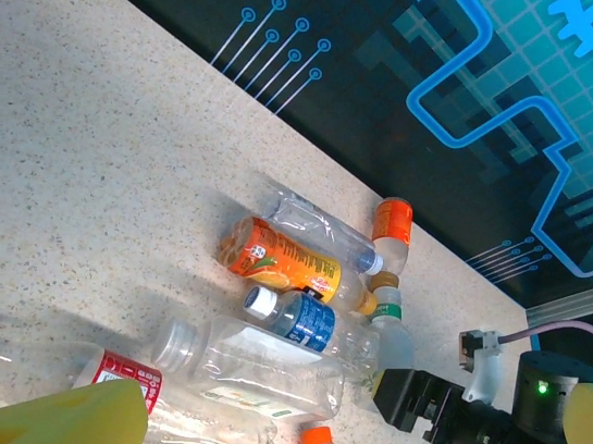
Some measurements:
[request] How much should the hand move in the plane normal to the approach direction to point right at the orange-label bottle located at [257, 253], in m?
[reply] 0.097 meters to the left / 0.124 meters down
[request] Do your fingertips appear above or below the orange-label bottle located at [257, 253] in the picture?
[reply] below
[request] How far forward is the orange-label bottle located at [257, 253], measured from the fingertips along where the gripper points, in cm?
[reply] 30.5 centimeters
